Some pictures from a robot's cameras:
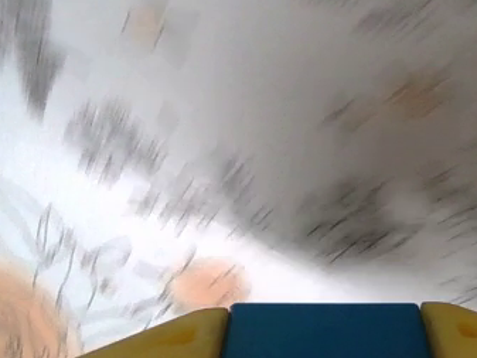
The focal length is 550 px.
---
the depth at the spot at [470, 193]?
Depth: 12.5 centimeters.
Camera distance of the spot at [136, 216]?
Somewhere near 14.0 centimeters.
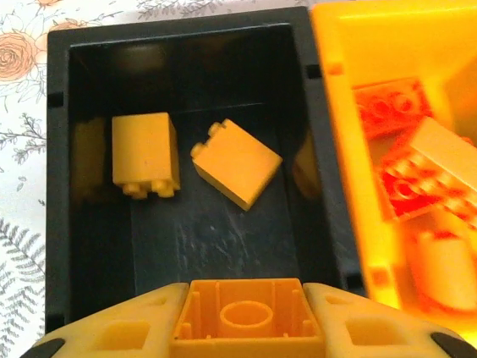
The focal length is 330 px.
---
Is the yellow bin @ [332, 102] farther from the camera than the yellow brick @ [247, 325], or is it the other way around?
The yellow bin, I'd say.
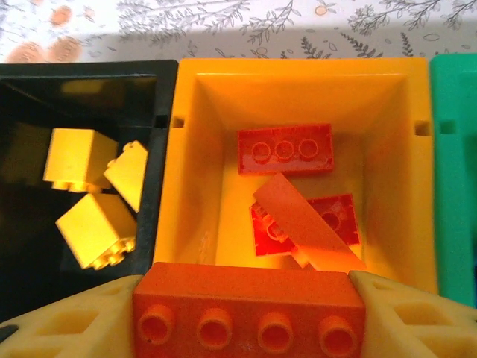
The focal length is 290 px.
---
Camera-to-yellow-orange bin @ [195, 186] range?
That's 15.4 centimeters.
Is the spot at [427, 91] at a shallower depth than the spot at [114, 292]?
no
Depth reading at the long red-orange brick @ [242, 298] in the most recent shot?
7.1 centimeters from the camera.
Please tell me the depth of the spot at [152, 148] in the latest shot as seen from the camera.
Close to 14.3 centimeters.
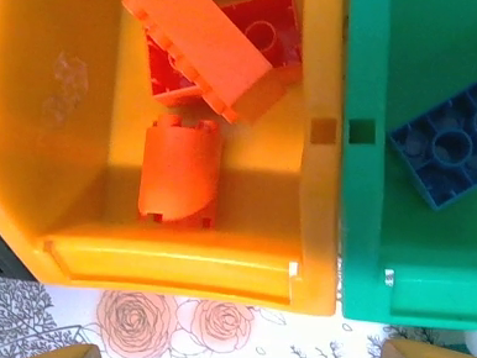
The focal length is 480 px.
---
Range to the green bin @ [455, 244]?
Approximately 18.3 centimeters.
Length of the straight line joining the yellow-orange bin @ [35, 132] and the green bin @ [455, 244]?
16.2 centimeters or so.
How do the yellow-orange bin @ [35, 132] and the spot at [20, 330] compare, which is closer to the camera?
The yellow-orange bin @ [35, 132], by the look of it.
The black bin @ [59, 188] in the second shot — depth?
13.1 centimeters or so.
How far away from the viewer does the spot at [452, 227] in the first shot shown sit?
Maybe 12.8 centimeters.
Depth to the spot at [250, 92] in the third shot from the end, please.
Estimated at 20.5 centimeters.
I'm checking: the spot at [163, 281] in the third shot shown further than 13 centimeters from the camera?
no
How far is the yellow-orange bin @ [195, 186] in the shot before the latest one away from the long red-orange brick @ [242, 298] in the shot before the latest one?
Roughly 9.0 centimeters.
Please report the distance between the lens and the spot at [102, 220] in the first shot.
It's 14.2 centimeters away.
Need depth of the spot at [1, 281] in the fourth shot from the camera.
24.1 centimeters.
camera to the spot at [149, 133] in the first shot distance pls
Close to 13.4 centimeters.
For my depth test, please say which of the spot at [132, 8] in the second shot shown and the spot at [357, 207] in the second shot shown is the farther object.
Farther: the spot at [132, 8] in the second shot shown
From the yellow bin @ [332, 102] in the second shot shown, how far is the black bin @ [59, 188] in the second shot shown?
Close to 11.8 centimeters.
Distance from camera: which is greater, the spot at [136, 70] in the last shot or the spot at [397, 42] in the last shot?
Probably the spot at [136, 70] in the last shot.
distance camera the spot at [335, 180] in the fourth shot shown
It's roughly 12.4 centimeters from the lens.
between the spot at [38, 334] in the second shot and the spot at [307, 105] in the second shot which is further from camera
The farther one is the spot at [38, 334] in the second shot.
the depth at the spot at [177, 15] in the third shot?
Roughly 24.8 centimeters from the viewpoint.
